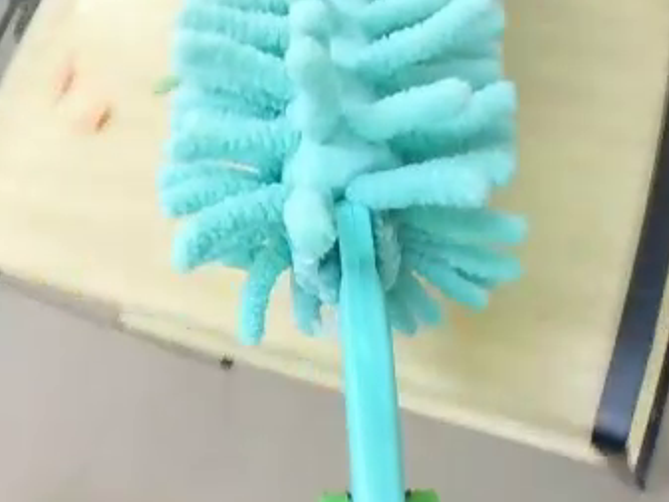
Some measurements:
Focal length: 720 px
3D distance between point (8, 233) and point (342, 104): 11.6 inches.
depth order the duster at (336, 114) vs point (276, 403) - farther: Point (276, 403).
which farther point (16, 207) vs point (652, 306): Point (16, 207).
